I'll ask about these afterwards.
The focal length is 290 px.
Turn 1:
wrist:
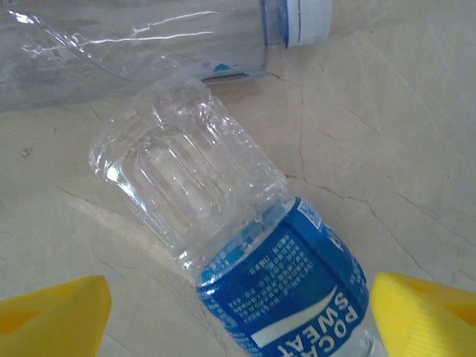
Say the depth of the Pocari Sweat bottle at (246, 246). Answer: 0.108 m
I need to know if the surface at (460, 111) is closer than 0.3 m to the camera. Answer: Yes
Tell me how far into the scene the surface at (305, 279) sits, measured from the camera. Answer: 0.102 m
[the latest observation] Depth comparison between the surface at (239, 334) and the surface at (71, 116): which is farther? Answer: The surface at (71, 116)
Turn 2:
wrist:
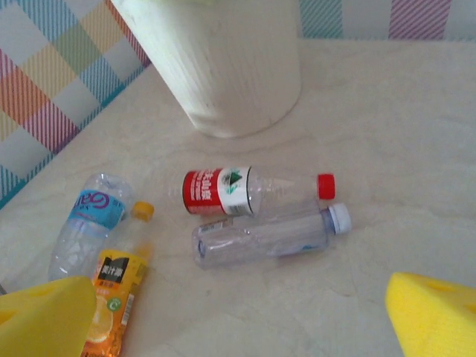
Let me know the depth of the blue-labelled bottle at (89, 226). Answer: 0.404 m
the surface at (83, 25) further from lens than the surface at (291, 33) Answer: Yes
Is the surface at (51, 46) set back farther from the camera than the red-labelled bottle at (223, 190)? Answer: Yes
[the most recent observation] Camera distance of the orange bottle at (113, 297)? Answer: 0.335 m
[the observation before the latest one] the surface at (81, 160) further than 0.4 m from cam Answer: No
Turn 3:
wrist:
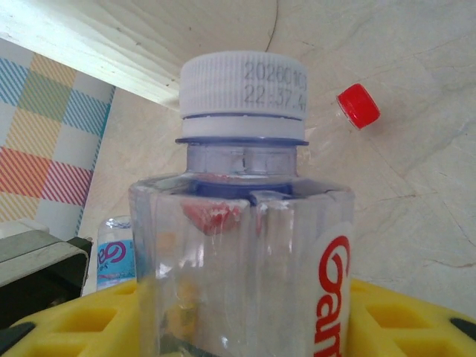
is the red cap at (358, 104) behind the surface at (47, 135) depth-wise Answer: No
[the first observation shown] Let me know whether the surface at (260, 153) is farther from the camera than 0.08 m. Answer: Yes
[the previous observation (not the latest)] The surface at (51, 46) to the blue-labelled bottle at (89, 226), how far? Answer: 0.481 m
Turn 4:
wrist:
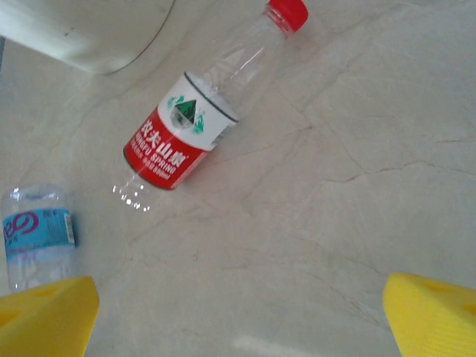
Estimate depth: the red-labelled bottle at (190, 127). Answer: 0.236 m
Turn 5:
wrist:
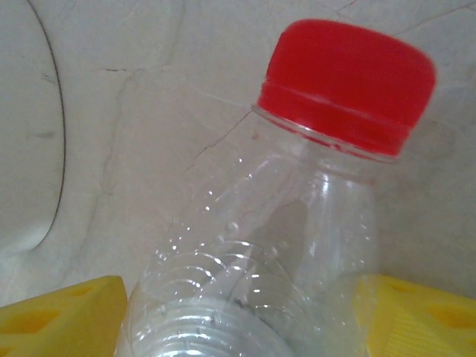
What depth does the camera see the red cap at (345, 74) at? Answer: 0.068 m
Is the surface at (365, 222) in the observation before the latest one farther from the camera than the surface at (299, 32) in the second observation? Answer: No
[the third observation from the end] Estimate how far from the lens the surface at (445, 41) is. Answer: 0.222 m
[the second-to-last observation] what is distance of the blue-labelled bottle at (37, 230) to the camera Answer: 0.329 m
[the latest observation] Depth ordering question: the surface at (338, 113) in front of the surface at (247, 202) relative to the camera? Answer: Yes
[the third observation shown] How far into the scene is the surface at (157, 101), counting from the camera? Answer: 0.398 m
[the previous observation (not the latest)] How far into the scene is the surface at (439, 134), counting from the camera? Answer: 0.197 m
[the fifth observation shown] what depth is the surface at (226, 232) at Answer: 0.115 m
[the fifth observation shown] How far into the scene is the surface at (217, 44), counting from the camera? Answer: 0.115 m
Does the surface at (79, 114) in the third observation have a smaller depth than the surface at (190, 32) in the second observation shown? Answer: No
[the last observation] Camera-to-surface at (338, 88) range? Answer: 0.069 m
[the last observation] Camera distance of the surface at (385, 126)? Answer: 0.070 m
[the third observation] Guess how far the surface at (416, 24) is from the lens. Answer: 0.241 m
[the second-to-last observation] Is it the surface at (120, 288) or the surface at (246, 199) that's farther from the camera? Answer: The surface at (120, 288)
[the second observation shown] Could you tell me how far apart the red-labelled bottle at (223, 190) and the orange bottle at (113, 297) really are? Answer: 0.179 m
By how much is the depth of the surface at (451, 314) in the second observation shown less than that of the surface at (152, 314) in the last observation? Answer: 0.045 m
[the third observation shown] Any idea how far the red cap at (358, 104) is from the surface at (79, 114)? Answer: 0.668 m
